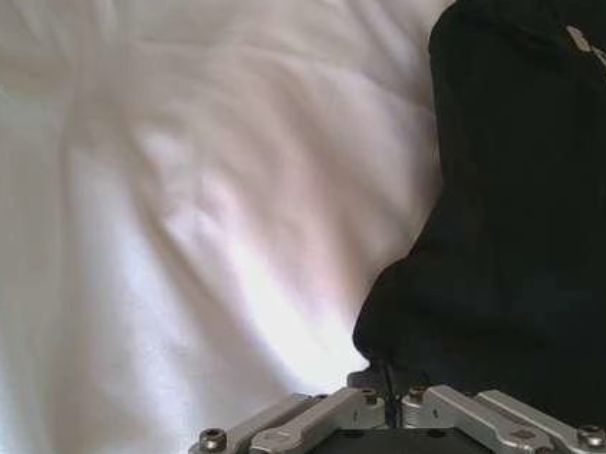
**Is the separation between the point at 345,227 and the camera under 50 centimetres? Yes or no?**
yes

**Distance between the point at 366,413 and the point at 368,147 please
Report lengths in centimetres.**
~15.4 centimetres

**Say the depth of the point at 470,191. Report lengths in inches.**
~11.2 inches

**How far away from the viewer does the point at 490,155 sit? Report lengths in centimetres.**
~31.2 centimetres

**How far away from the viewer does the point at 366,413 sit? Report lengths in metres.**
~0.164 metres

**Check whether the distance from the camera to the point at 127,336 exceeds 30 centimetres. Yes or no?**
no

